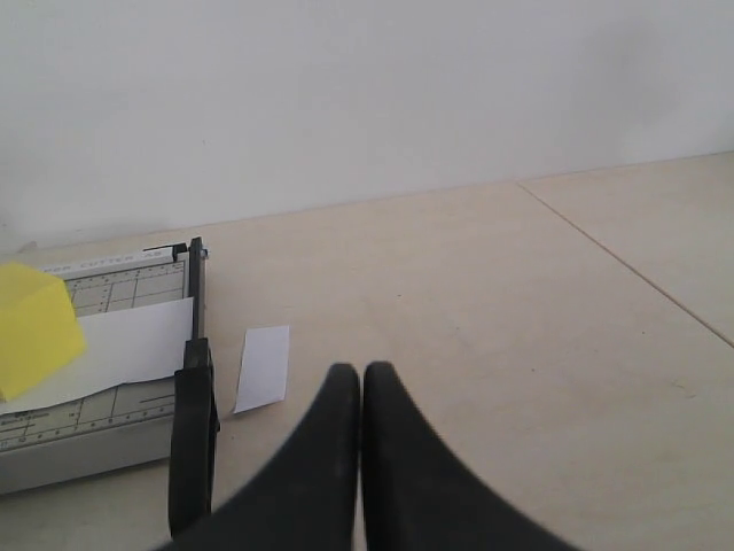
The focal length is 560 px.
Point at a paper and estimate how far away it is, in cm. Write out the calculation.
Location: (264, 373)
Edges: (241, 366), (287, 373)
Span in pixels = √((287 - 241)² + (373 - 366)²) = 47 px
True span ≈ 3.8 cm
Distance = focal length × true span / span in pixels = 560 × 3.8 / 47 = 45.3 cm
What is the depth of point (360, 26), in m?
0.607
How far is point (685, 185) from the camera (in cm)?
70.2
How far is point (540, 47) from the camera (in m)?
0.662
